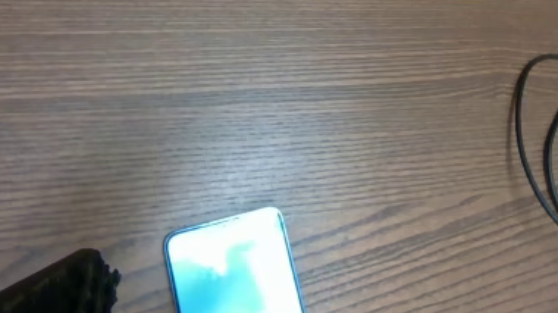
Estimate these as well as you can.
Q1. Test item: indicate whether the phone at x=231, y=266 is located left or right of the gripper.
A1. left

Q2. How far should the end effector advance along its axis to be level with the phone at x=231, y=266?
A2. 0.154 meters

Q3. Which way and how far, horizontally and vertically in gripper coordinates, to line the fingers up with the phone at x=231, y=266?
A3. 0.069 meters left, then 0.151 meters down

